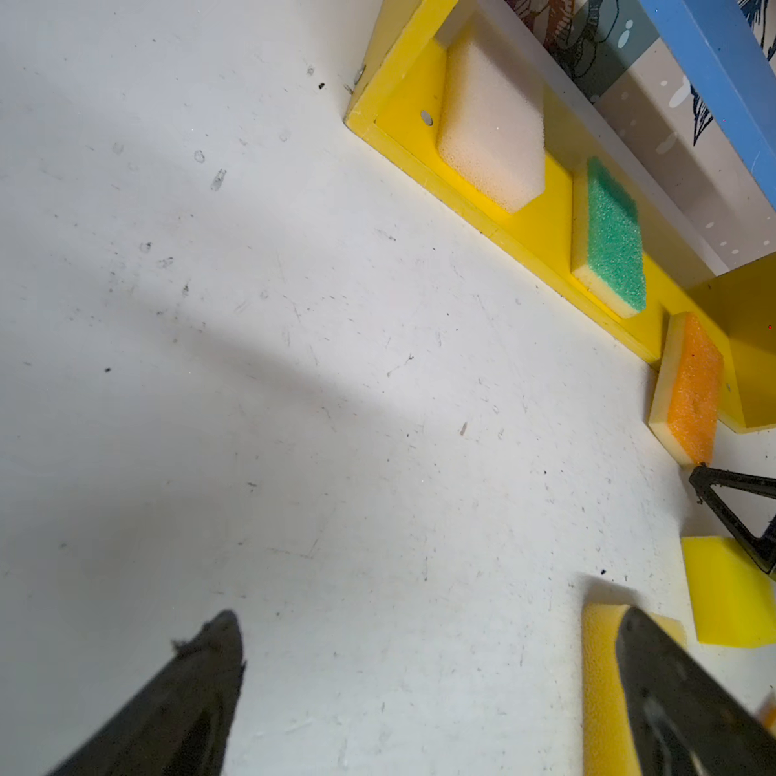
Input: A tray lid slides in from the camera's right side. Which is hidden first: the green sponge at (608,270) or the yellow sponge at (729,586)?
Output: The yellow sponge
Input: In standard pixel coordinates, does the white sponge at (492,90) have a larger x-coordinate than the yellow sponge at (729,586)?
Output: No
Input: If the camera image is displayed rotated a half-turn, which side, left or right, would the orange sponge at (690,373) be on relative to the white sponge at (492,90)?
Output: Left
